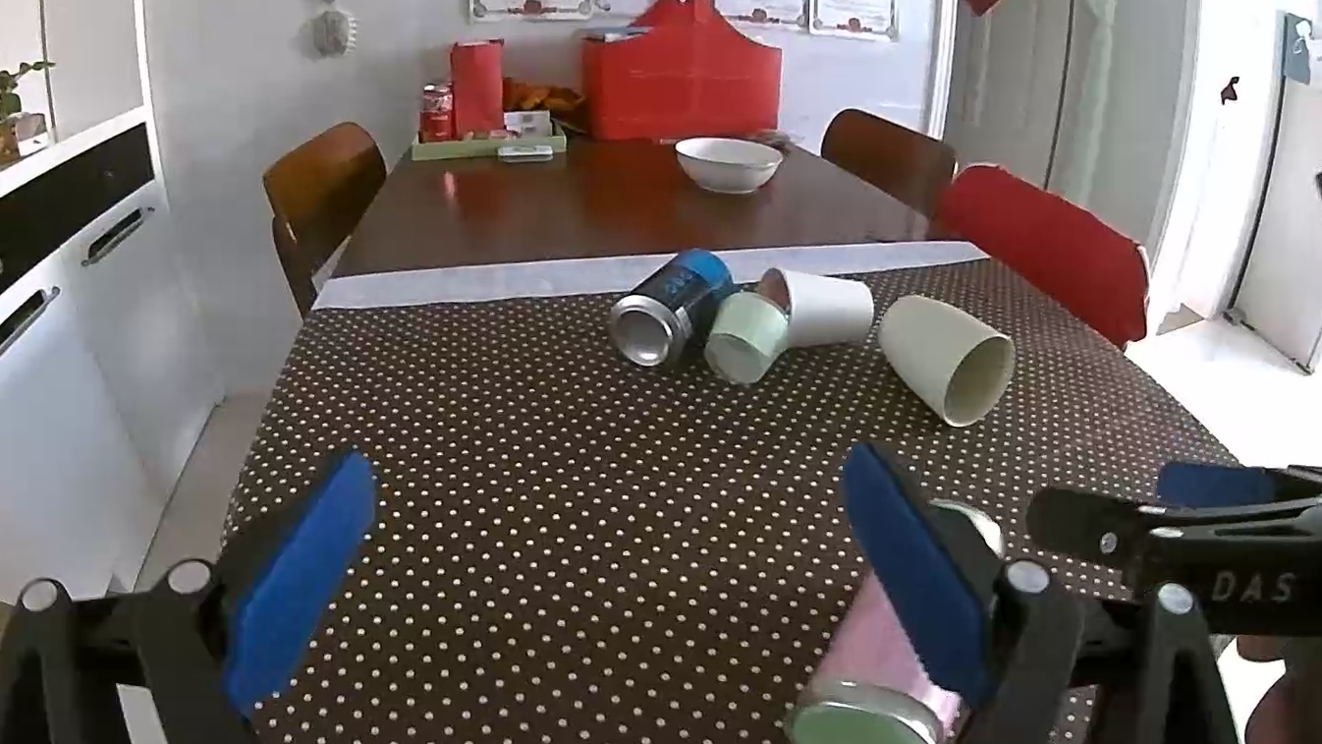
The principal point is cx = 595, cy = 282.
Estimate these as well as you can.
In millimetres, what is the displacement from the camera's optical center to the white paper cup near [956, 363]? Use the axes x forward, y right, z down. (383, 256, 59)
